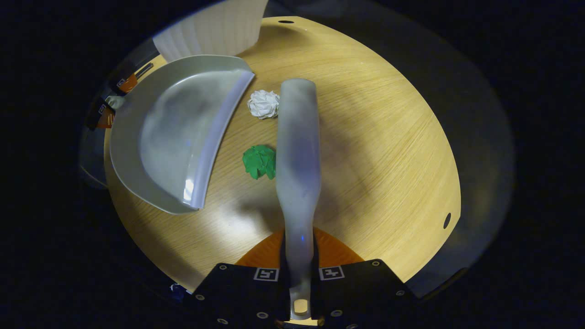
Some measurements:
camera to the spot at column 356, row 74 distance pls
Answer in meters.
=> ~0.183 meters.
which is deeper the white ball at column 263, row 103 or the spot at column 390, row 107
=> The spot at column 390, row 107.
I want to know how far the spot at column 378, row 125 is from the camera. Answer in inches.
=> ~7.1 inches.
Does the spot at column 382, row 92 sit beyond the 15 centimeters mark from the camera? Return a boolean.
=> True
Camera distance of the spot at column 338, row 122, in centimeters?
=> ~17.2 centimeters.
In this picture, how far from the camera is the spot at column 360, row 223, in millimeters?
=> ~166 millimeters.
